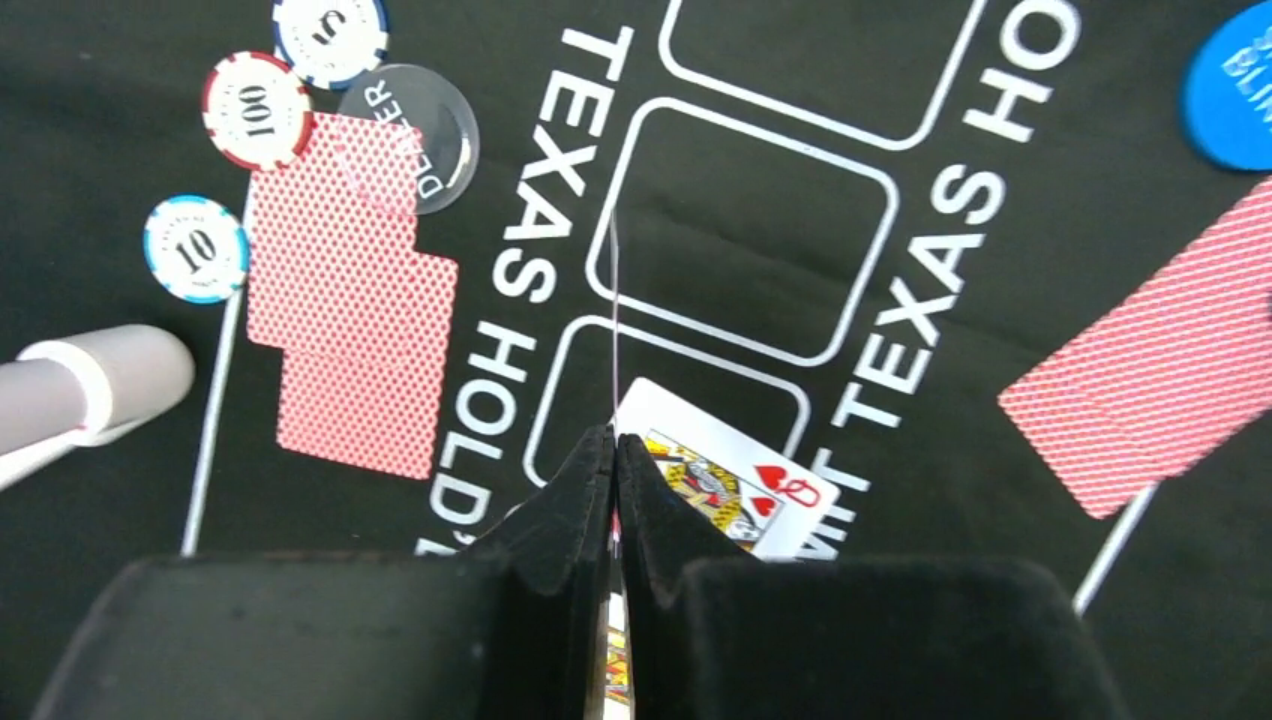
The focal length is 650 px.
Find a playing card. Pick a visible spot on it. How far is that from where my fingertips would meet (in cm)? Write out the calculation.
Where the fingertips would meet: pixel (613, 443), depth ≈ 14.9 cm
Playing card: pixel (761, 498), depth ≈ 24.6 cm
Forward = object depth - fingertip depth = 24.6 - 14.9 = 9.7 cm
Right of the fingertips ≈ 5.4 cm
Down from the fingertips ≈ 3.3 cm
Distance = √(forward² + right² + down²) = √(9.7² + 5.4² + 3.3²) = 11.6 cm
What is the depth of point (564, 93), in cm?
21.9
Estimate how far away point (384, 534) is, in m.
0.263
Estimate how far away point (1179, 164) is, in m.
0.209
